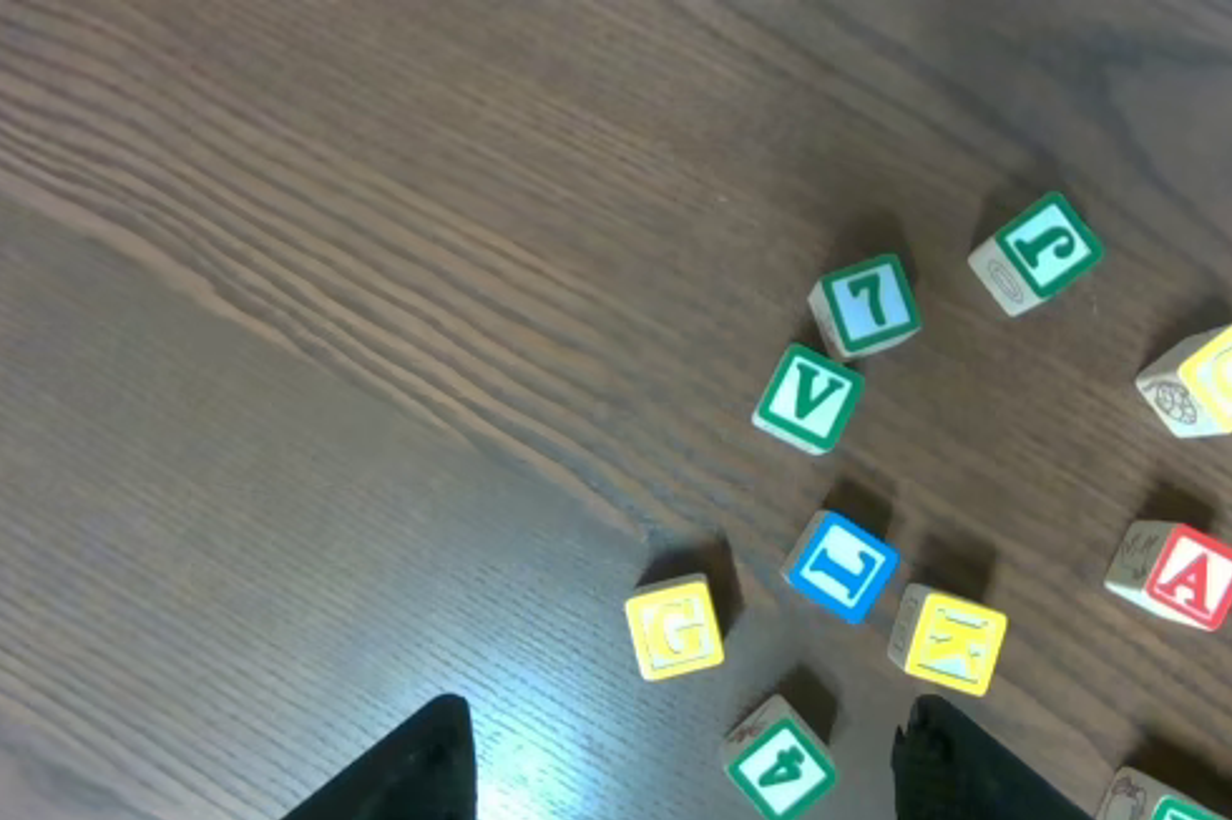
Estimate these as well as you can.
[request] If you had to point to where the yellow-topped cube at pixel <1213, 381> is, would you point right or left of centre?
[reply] right
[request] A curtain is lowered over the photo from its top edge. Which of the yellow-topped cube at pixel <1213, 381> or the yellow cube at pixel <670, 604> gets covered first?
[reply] the yellow-topped cube
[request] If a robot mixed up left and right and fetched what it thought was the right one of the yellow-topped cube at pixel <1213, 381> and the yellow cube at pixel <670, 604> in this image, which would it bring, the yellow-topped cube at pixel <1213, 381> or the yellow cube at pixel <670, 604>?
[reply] the yellow cube
